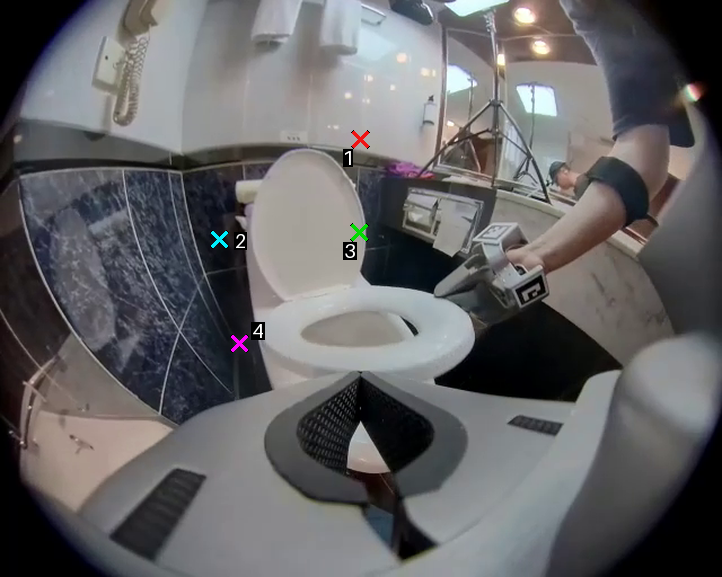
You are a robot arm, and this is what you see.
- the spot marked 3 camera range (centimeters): 56
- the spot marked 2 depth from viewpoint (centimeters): 55
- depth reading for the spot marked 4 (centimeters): 79
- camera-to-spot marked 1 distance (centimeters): 59
